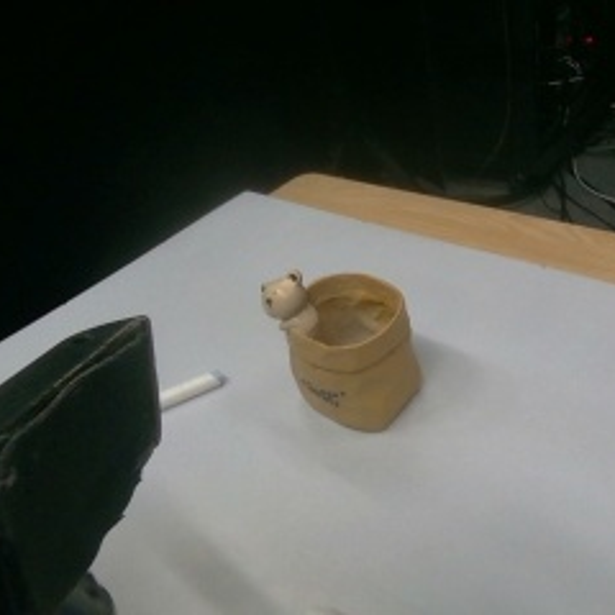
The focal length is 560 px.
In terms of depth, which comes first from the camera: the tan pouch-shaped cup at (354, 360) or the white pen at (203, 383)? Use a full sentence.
In this photo, of the tan pouch-shaped cup at (354, 360) and the white pen at (203, 383), the one closer to the camera is the tan pouch-shaped cup.
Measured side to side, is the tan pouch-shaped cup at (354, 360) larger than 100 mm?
no
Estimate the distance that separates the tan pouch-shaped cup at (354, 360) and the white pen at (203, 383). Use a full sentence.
The distance from the tan pouch-shaped cup at (354, 360) to the white pen at (203, 383) is 15.1 cm.
